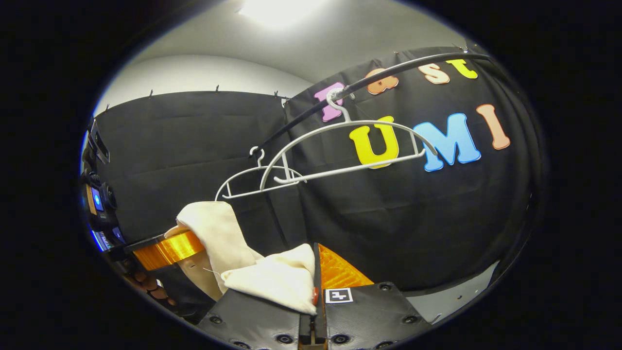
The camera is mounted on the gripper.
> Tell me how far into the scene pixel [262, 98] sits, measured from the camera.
1.171 m.
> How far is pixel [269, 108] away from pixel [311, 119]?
0.408 m.
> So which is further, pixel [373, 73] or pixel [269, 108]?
Pixel [269, 108].
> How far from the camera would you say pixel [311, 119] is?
1.144 m.
